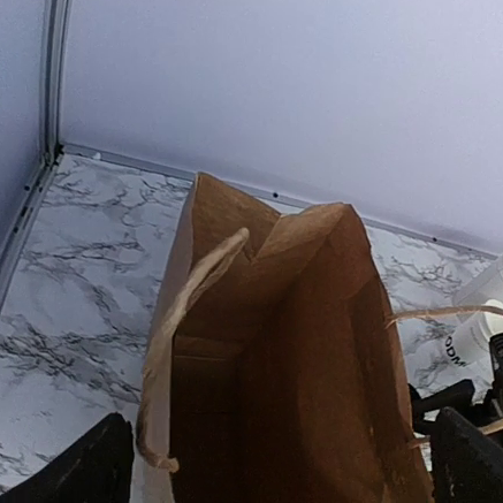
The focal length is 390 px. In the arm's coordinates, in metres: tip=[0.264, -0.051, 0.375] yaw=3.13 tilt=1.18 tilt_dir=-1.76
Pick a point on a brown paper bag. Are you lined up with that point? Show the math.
Brown paper bag: pixel (275, 398)
Where the gripper would land, going straight down: (149, 487)
Offset right in the picture ≈ 0.096 m
Offset up in the picture ≈ 0.088 m
Picture right, in the arm's axes = (cos(yaw), sin(yaw)) = (cos(3.13), sin(3.13)) = (-1.000, 0.012)
Picture up, in the arm's axes = (-sin(yaw), cos(yaw)) = (-0.012, -1.000)
Move = offset right × picture right + offset up × picture up = 0.096 × (-1.000, 0.012) + 0.088 × (-0.012, -1.000) = (-0.097, -0.087) m
New position = tip + move = (0.264, -0.051) + (-0.097, -0.087) = (0.167, -0.138) m
Distance to move = √((-0.097)² + (-0.087)²) = 0.130 m
Lined up (within 0.02 m)? 0.130 ≥ 0.02, so no
